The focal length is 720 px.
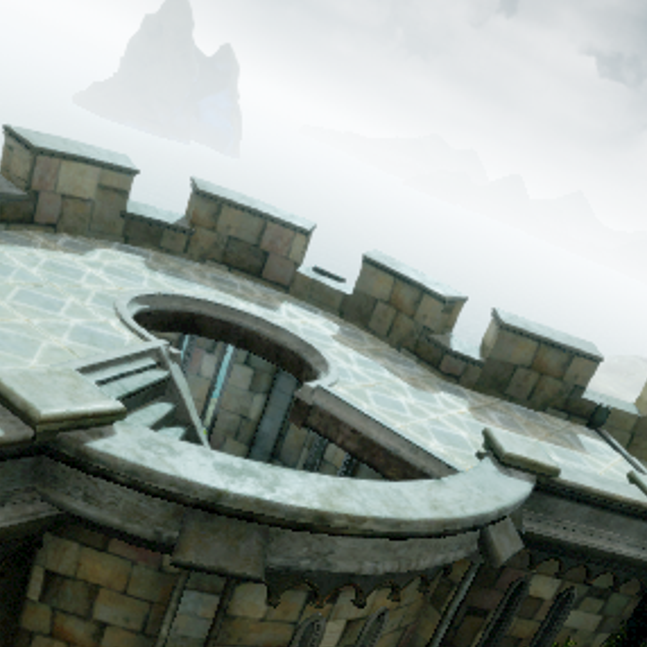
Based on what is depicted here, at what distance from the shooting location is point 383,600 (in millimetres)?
8547

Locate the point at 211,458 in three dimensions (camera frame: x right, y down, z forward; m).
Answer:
(-1.13, 1.40, 7.36)

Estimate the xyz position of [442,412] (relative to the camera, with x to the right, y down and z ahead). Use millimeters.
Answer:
(2013, 1542, 12026)

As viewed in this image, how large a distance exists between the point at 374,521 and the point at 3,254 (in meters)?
7.53

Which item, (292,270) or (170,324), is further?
(292,270)

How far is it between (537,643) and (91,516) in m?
8.70

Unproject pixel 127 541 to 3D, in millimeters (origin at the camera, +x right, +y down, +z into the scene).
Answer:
(-2012, 2270, 7330)

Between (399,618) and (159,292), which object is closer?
(399,618)

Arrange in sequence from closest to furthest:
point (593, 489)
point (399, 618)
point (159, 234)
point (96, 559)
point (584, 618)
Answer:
point (96, 559) → point (399, 618) → point (593, 489) → point (584, 618) → point (159, 234)

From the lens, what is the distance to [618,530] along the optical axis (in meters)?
11.1

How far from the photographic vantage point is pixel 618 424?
48.3 ft

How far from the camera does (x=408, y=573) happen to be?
8487 mm

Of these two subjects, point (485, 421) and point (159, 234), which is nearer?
point (485, 421)

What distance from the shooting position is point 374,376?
12.6m

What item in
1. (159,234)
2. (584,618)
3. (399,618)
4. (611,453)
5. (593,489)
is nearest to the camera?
(399,618)

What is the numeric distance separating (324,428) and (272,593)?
11.3ft

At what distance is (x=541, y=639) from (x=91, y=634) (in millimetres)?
7972

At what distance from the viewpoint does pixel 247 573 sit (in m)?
6.78

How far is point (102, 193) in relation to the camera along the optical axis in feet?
47.1

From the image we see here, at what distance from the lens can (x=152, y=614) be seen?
7584 mm

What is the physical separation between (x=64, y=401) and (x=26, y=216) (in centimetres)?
737

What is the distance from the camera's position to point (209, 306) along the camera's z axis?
43.4 ft

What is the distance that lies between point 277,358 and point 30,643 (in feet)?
21.8
